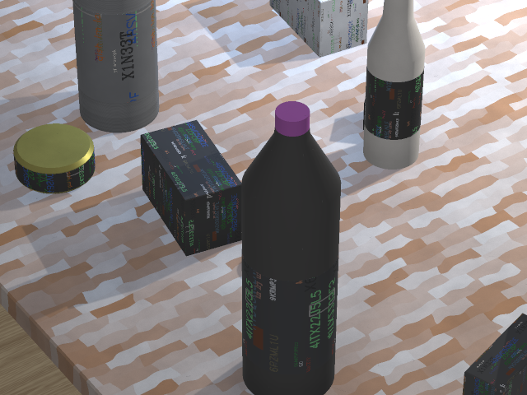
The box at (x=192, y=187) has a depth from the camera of 2.13 m.
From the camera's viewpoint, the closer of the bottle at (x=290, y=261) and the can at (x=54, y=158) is the bottle.
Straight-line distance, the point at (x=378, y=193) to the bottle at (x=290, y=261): 0.38 m.
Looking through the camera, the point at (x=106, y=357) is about 2.04 m away.
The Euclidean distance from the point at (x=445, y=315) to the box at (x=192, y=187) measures 0.28 m.
